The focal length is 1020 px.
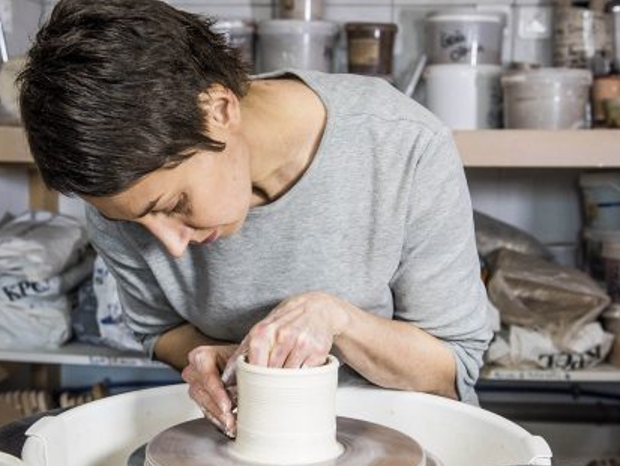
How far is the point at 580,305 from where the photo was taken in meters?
2.31

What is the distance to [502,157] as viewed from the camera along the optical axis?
218 centimetres

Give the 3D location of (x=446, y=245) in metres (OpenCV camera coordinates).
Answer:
(0.16, 0.02, 1.24)

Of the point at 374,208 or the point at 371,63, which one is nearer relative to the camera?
the point at 374,208

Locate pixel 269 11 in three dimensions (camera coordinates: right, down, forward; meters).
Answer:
(-0.11, -0.59, 2.72)

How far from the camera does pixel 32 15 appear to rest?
8.92 ft

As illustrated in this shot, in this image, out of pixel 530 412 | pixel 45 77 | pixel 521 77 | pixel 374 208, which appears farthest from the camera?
pixel 530 412

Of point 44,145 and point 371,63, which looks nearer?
point 44,145

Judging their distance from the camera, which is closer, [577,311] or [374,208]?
[374,208]

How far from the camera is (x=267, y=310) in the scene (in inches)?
50.2

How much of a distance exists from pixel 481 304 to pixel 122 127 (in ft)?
1.90

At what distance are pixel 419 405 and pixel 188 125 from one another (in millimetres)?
449

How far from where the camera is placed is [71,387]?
2867 mm

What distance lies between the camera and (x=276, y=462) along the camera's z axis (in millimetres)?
952

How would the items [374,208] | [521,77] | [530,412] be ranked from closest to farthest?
[374,208]
[521,77]
[530,412]

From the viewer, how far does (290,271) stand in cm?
125

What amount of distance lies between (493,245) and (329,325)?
1.50 m

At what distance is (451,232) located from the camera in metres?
1.23

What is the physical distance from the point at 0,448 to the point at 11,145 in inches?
47.0

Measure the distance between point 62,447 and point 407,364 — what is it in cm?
41

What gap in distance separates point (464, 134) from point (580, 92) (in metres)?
0.29

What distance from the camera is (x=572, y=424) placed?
2.80 meters

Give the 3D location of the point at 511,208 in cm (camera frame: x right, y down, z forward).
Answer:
(54, -7, 277)
